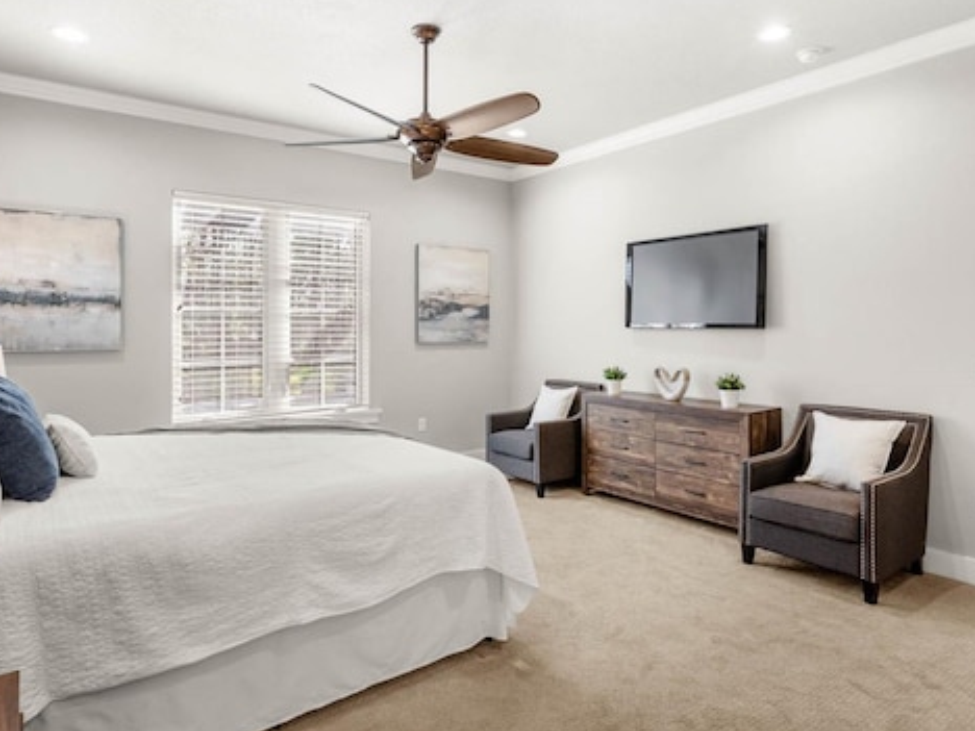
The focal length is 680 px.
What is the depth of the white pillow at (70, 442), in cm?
243.2
